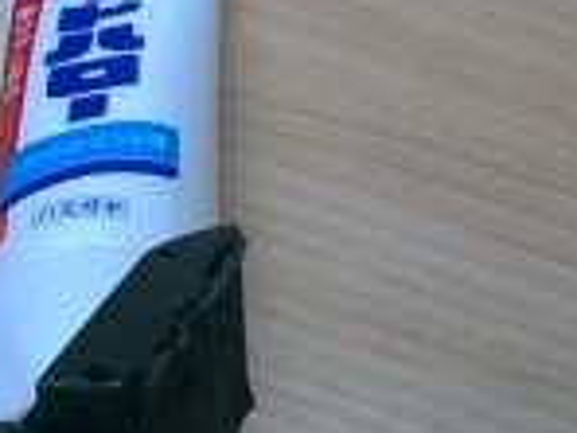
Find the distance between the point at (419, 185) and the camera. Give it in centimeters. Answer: Approximately 19.0 cm
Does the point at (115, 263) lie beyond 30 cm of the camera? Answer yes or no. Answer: No
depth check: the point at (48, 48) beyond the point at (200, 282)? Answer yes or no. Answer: Yes
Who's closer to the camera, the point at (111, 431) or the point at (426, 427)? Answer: The point at (111, 431)
